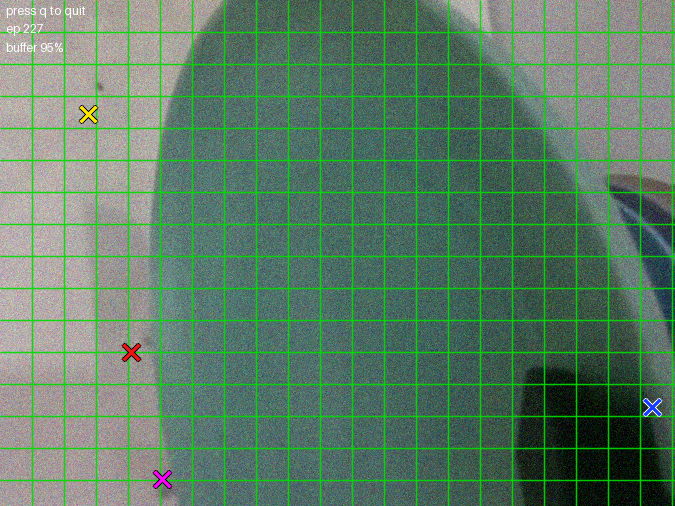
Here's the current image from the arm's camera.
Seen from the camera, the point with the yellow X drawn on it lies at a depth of 368 mm.
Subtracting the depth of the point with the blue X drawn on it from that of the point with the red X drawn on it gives 255 mm.
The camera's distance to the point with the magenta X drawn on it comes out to 365 mm.
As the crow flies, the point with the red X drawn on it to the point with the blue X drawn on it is 306 mm.
